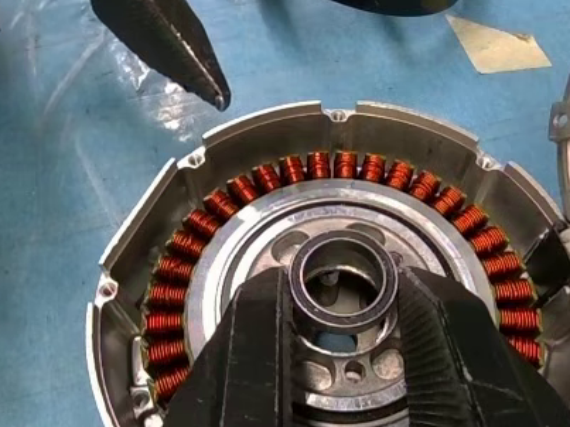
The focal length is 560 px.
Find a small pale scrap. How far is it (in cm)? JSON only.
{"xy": [497, 51], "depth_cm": 18.3}
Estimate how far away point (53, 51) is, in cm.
19.0
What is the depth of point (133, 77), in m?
0.181
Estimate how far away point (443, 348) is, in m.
0.074
